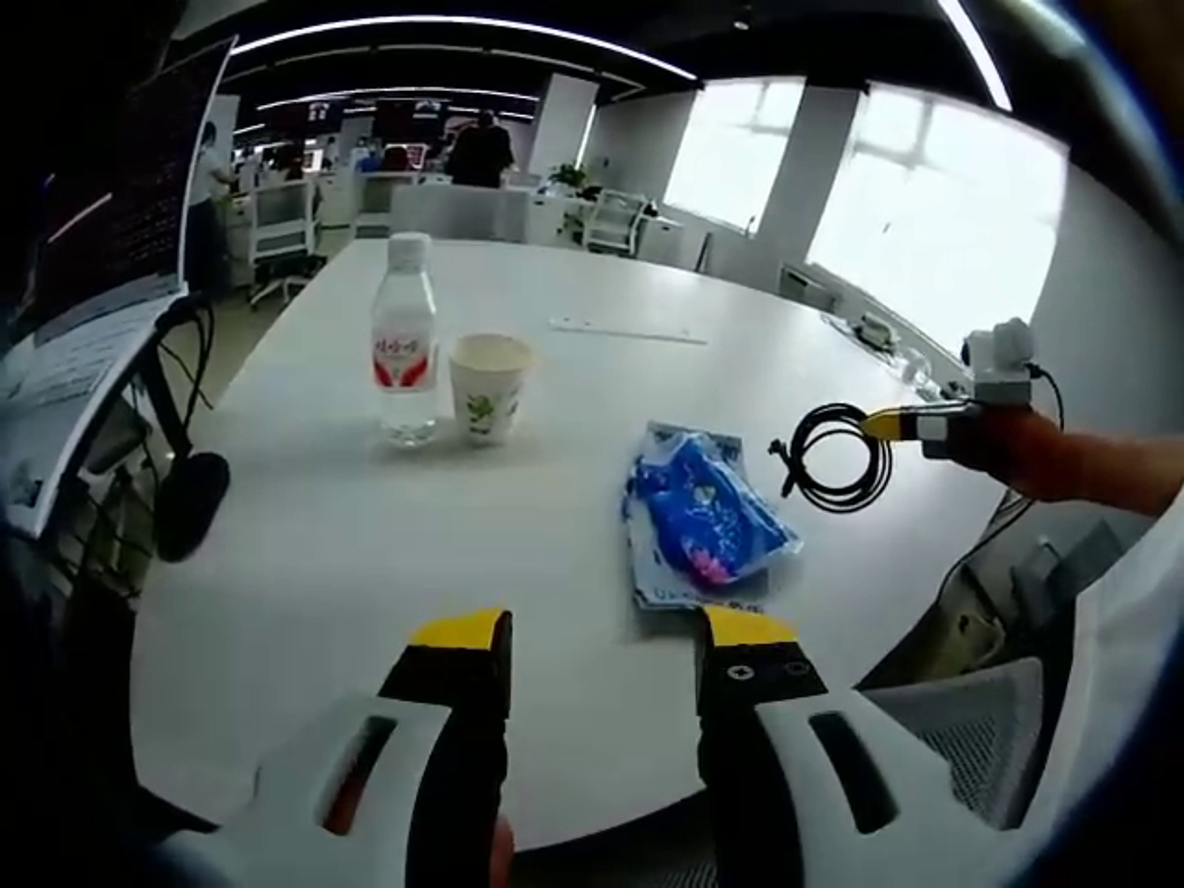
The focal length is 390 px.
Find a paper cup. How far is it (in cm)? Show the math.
Pixel: (494, 352)
Opposite edges: (492, 335), (492, 443)
Apparent size = 443 - 335 = 108 px
True size ~ 9.7 cm
Distance = focal length * true size / apparent size = 390 * 9.7 / 108 = 35.0 cm
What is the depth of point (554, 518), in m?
0.291
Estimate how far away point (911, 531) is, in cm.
38.9
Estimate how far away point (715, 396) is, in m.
0.517
